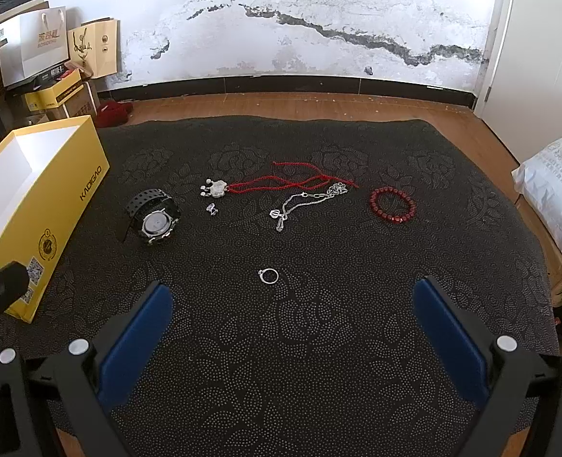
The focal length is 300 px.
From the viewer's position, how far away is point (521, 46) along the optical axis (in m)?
0.946

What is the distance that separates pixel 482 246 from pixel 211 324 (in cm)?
35.8

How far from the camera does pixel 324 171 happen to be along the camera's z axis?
1.442ft

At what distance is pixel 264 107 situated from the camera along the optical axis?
148.7cm

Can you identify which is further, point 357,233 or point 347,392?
point 357,233

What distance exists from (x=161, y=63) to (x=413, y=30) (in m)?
1.493

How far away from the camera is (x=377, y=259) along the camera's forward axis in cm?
33.8

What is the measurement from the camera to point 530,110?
102.4 cm

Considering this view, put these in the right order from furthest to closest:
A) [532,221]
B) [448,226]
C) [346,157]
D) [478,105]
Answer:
[478,105]
[532,221]
[346,157]
[448,226]

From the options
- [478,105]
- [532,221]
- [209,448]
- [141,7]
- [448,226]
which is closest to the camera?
[209,448]

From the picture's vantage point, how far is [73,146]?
34.4 cm

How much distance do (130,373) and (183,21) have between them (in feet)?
5.722

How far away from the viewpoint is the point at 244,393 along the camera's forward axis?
24.3 cm

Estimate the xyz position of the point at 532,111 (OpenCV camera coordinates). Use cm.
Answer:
(129.3, -56.3, 101.3)

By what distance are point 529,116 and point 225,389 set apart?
67.41 inches

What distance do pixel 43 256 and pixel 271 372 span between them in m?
0.317

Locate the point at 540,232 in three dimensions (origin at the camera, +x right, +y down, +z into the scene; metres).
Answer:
(0.817, 0.038, 0.668)

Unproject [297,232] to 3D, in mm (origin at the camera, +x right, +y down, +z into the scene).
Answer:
(21, 5, 366)

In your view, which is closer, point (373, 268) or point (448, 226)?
point (373, 268)

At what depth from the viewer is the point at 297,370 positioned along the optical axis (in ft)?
0.844

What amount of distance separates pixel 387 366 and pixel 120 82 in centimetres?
200.7

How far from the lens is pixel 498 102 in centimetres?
128.2

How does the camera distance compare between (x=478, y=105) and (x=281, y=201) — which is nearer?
(x=281, y=201)
